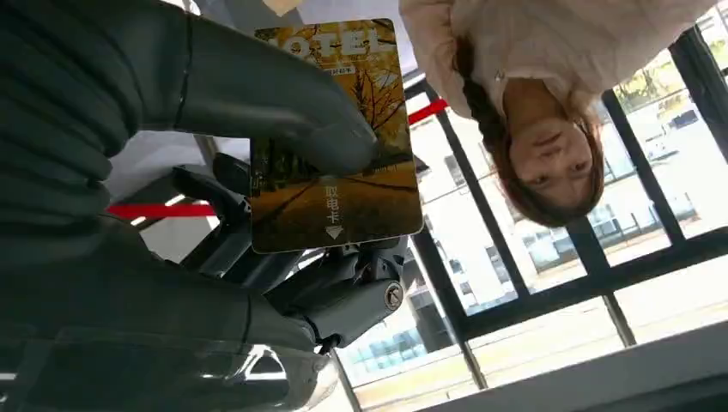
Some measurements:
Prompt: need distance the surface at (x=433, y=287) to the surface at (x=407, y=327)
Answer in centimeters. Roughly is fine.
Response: 51 cm

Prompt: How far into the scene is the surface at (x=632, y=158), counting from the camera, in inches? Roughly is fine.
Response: 120 in

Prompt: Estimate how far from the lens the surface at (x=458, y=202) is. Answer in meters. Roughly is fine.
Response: 3.49 m

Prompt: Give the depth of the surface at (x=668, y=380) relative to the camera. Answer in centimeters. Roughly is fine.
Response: 254 cm

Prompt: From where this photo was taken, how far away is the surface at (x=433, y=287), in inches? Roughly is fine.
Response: 141 in

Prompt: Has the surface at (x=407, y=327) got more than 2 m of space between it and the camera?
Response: yes

